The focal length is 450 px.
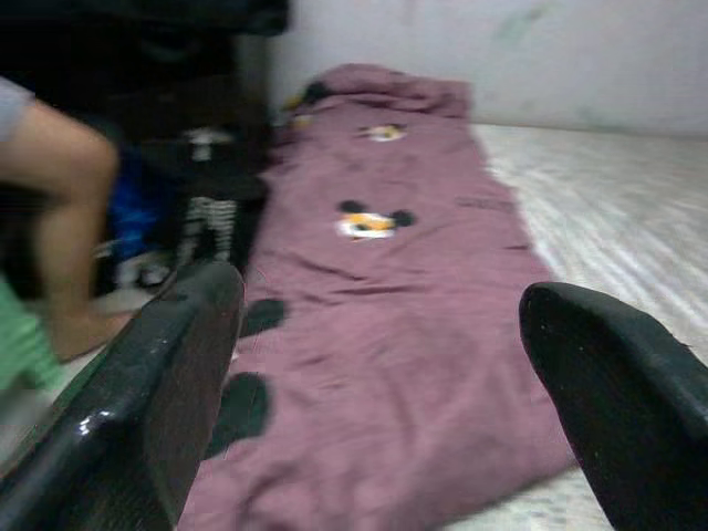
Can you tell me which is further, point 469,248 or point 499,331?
point 469,248

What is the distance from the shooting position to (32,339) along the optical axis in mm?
860

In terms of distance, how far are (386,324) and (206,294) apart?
0.454 metres

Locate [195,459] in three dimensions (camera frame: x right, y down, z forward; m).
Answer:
(-0.027, 0.033, 0.076)

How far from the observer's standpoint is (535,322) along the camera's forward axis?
96 millimetres

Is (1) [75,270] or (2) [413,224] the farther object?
(1) [75,270]

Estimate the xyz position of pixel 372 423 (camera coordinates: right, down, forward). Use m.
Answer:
(0.012, 0.123, 0.345)

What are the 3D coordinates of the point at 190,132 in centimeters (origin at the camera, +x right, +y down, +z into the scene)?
(-38.6, -30.7, 104.9)

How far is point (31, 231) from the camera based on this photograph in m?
0.865

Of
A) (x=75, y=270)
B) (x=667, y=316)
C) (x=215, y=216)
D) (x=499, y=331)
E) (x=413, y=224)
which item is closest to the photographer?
(x=499, y=331)

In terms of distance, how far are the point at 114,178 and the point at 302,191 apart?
374mm

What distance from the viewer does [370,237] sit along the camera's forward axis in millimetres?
707

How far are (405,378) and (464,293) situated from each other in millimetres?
225

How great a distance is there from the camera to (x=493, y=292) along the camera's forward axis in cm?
59.0

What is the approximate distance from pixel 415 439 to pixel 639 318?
284mm

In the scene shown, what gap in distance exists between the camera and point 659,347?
0.065 m

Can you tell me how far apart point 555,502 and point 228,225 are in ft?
2.933

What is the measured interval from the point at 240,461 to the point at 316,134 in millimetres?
855

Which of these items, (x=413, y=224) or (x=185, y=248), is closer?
(x=413, y=224)

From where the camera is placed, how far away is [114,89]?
982 millimetres

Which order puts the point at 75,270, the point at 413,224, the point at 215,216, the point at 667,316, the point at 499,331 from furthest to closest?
the point at 215,216 → the point at 75,270 → the point at 413,224 → the point at 667,316 → the point at 499,331

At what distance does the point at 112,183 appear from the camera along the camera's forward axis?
87.0 cm

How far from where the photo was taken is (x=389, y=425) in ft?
1.125
